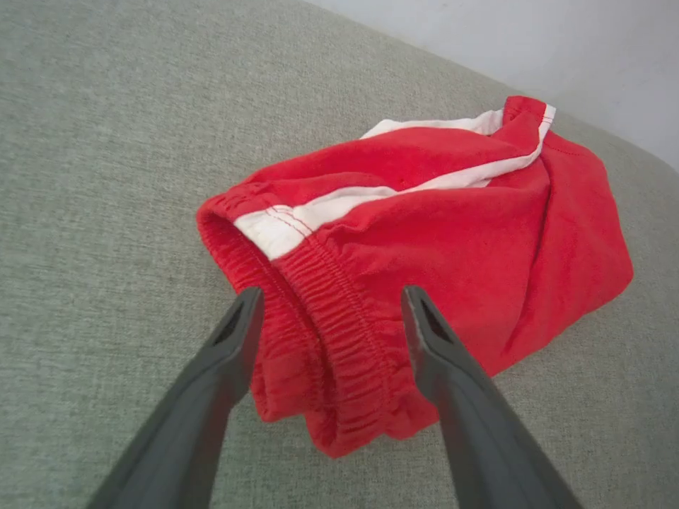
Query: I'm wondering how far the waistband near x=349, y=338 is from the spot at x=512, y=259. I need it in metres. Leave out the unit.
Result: 0.120
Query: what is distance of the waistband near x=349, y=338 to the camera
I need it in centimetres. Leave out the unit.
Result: 11.8
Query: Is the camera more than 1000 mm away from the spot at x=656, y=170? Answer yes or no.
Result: no
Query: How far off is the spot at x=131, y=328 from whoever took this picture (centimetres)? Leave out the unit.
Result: 13.0
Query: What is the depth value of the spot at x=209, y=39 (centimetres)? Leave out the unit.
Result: 20.9
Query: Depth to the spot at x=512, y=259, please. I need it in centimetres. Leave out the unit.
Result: 19.1
